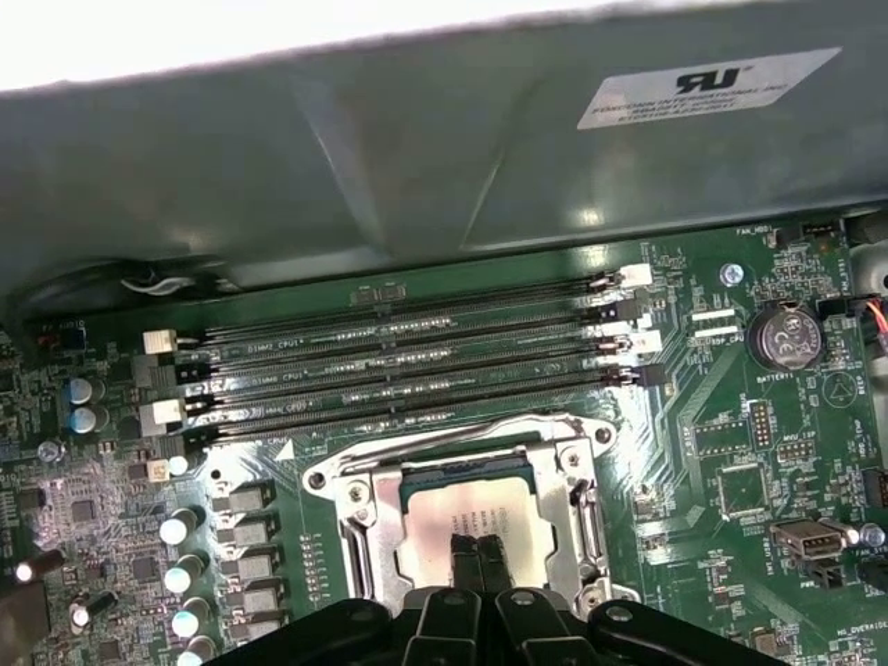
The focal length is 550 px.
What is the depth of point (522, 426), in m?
0.178
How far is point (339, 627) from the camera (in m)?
0.096
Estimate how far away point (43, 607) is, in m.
0.170
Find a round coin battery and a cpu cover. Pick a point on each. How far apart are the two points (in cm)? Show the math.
Round coin battery: at (780, 337), depth ≈ 17.9 cm
Cpu cover: at (368, 533), depth ≈ 17.1 cm
Offset in the image plane ≈ 14.8 cm
Depth offset = 17.9 - 17.1 = 0.8 cm
Distance = √(offset in the image plane² + depth offset²) = √(14.8² + 0.8²) = 14.8 cm
